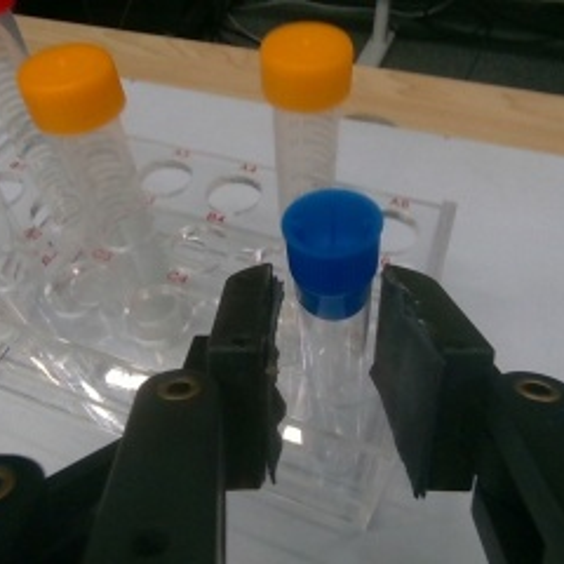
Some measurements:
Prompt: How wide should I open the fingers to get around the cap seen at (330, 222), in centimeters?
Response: 1.2 centimeters

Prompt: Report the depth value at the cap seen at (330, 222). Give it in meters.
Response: 0.068 meters

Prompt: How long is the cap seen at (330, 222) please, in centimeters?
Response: 1.9 centimeters

